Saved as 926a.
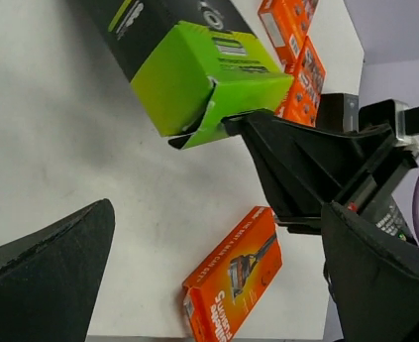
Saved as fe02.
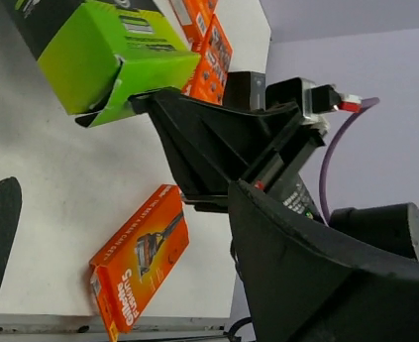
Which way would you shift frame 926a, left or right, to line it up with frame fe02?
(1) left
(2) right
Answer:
1
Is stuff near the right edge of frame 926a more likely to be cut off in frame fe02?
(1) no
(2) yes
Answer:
1
